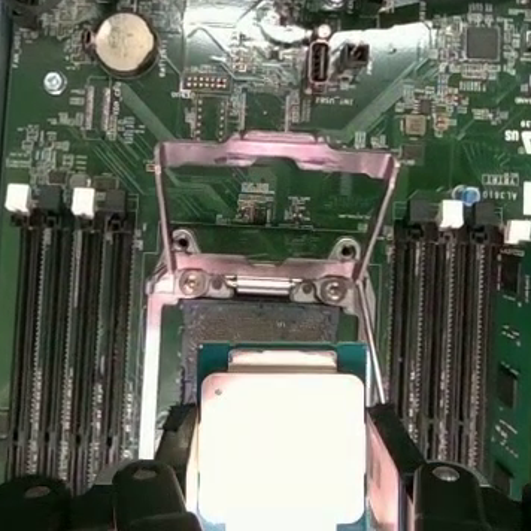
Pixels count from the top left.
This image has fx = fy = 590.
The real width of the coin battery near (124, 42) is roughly 1.9 centimeters.
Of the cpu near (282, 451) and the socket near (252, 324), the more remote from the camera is the socket.
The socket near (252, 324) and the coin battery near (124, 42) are 10.3 centimeters apart.
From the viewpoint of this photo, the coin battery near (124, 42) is 19.7 centimeters away.
